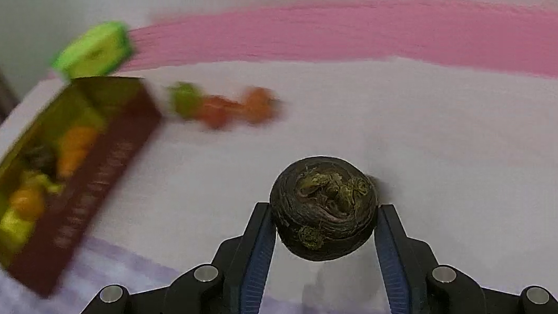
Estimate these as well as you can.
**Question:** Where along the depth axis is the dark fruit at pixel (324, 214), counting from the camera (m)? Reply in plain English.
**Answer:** From the viewpoint of this photo, the dark fruit at pixel (324, 214) is 0.105 m away.

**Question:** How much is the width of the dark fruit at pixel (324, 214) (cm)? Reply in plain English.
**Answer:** The estimated width of the dark fruit at pixel (324, 214) is 3.8 cm.

